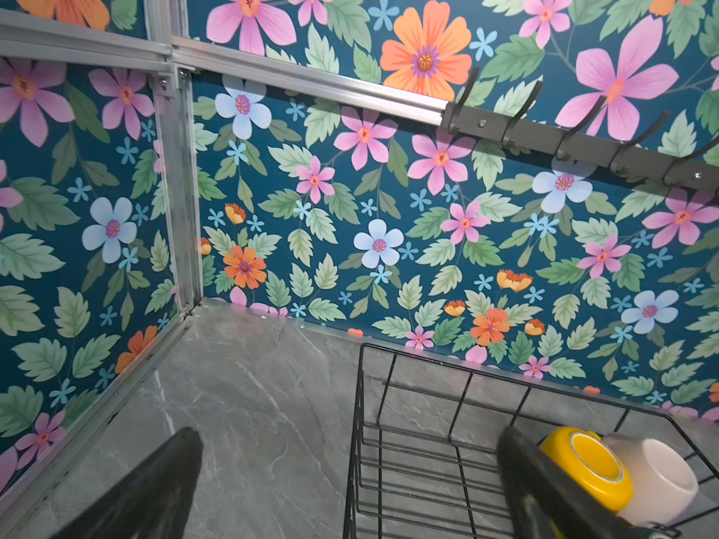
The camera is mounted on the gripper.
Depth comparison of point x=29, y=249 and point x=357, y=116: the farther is point x=357, y=116.
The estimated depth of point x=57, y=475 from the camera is 326 millimetres.
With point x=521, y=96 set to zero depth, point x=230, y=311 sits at 163 millimetres.
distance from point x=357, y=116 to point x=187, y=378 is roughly 448 millimetres
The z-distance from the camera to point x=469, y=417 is 500 millimetres.
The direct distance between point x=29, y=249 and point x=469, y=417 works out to 618 millimetres.
